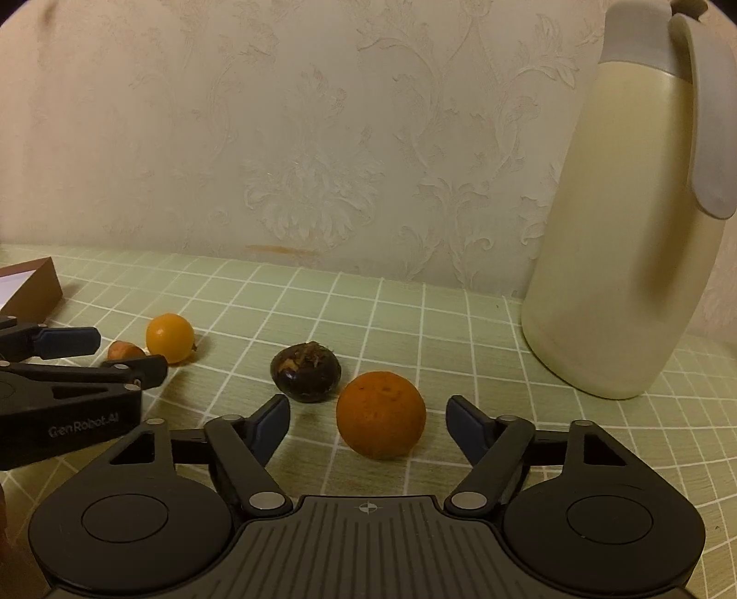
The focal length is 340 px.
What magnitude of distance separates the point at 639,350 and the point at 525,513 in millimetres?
184

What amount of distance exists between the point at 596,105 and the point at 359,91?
0.185 m

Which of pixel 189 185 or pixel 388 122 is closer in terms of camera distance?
pixel 388 122

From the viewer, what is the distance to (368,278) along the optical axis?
30.4cm

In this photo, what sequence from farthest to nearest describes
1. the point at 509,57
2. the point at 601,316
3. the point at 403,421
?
the point at 509,57 → the point at 601,316 → the point at 403,421

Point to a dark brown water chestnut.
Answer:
[305,371]

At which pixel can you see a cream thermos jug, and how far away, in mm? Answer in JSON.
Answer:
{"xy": [635, 221], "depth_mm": 139}

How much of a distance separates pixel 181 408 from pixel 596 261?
257 mm

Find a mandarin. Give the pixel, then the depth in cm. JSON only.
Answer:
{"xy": [381, 414], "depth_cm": 14.7}

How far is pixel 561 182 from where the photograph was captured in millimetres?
200

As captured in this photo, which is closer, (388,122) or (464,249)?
(388,122)

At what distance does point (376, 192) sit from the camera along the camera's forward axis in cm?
29.1

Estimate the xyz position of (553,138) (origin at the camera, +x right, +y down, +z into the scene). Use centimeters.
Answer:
(15.6, -15.1, 23.2)

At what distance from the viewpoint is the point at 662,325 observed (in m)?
0.153

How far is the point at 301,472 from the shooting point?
15.3 centimetres

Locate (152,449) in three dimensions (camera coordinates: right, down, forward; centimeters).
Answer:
(-5.7, 3.5, 7.4)

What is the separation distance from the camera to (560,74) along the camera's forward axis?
0.652ft

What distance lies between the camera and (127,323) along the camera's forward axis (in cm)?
23.1

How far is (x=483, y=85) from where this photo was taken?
0.222m

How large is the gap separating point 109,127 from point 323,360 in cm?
38.8
